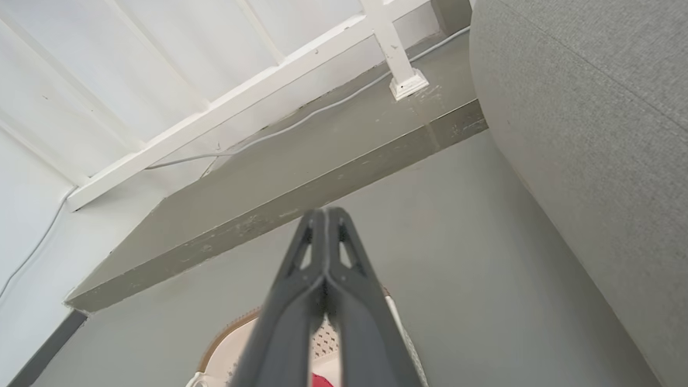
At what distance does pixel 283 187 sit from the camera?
2.599 ft

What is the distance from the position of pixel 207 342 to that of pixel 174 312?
15.5 centimetres

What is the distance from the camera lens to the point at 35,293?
875 millimetres

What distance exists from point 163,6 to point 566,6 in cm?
86.5

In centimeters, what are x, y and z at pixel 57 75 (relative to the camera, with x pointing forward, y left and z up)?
(69.4, 56.5, 23.3)

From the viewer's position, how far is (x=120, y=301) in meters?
0.94

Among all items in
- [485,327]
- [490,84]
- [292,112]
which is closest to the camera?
[490,84]

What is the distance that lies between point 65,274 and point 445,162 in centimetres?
96.0

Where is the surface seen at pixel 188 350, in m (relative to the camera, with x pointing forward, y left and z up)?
(0.715, 0.302, -0.306)

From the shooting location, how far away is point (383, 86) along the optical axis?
87.4 centimetres

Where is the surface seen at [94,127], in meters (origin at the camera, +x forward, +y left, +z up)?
(0.889, 0.619, 0.163)

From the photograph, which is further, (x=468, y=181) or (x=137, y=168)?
(x=137, y=168)

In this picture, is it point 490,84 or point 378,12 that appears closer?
point 490,84

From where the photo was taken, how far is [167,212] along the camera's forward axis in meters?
0.98

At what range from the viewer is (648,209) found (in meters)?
0.23

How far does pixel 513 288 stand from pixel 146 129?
992mm

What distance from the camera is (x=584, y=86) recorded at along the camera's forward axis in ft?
0.90

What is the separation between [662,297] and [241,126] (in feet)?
3.23

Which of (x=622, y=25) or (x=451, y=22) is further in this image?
(x=451, y=22)

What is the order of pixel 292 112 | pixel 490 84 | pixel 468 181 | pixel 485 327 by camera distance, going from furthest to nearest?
pixel 292 112 > pixel 468 181 > pixel 485 327 > pixel 490 84

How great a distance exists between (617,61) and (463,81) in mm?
507

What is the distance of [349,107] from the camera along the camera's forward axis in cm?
88.6

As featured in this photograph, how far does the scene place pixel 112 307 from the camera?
0.94m
